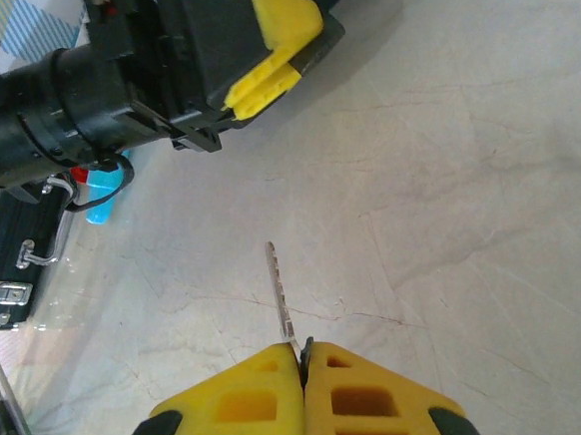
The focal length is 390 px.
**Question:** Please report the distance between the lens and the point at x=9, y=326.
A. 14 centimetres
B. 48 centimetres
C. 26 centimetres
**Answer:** B.

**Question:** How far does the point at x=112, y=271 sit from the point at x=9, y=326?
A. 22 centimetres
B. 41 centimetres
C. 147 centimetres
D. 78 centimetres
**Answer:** A.

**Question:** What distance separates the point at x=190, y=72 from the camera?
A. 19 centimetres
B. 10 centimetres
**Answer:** A.

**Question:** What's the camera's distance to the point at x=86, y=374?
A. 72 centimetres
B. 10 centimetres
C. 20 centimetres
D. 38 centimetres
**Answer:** D.

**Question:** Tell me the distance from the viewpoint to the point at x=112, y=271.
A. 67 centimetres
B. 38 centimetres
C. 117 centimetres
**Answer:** B.

